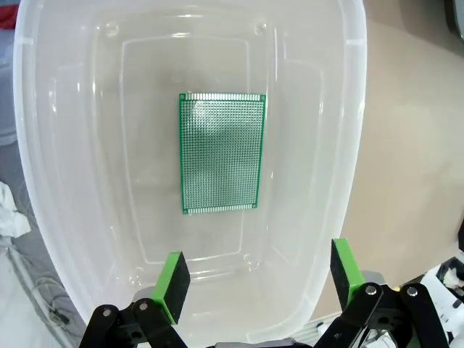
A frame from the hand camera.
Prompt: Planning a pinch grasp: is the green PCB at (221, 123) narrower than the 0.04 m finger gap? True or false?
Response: false

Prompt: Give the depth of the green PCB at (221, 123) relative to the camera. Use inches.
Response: approx. 9.6 in

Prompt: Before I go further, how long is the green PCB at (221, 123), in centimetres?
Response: approx. 12.1 cm

